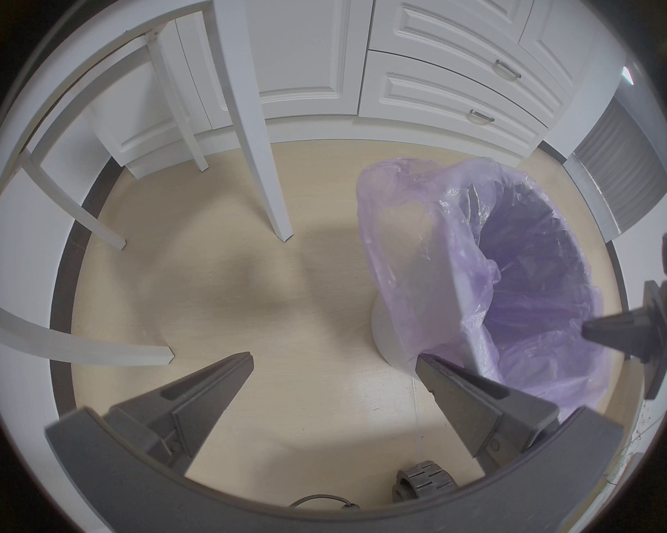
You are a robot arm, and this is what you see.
the surface at (220, 185) depth beyond the surface at (284, 399): 0.161 m
Euclidean the surface at (423, 142)–the surface at (284, 399): 0.775 m
nearest to cam (the surface at (188, 329)|the surface at (467, 356)): The surface at (467, 356)
